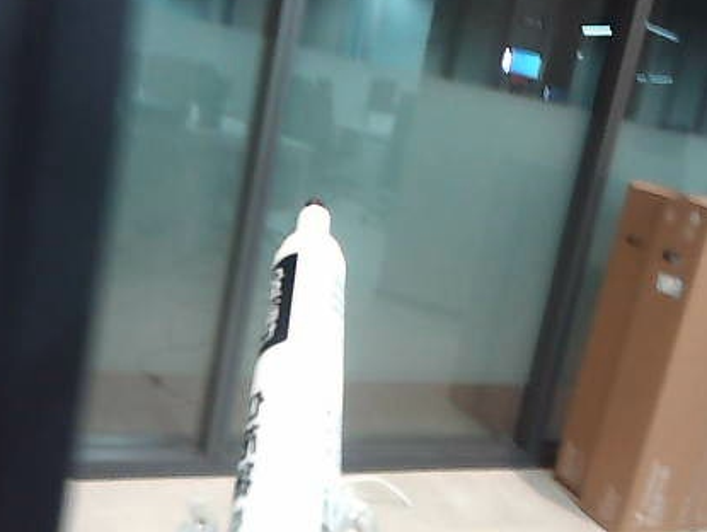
the pen at pixel 298,335 to the spot at pixel 155,89 straight line: 180 cm
distance camera to the spot at pixel 235,123: 192 cm
the pen at pixel 298,335 depth from viewpoint: 13 cm
the spot at pixel 632,185 depth from viewpoint: 241 cm
